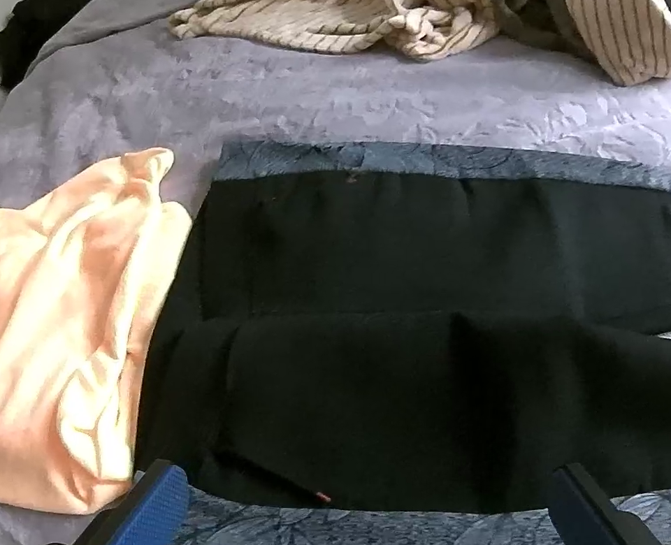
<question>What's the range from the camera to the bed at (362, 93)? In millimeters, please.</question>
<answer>Around 430 mm.</answer>
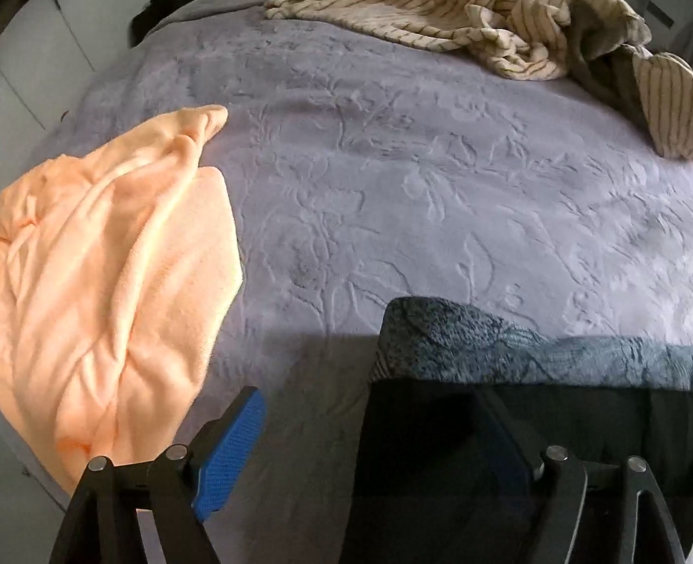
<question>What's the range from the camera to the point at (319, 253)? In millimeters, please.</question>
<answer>Around 179 mm.</answer>
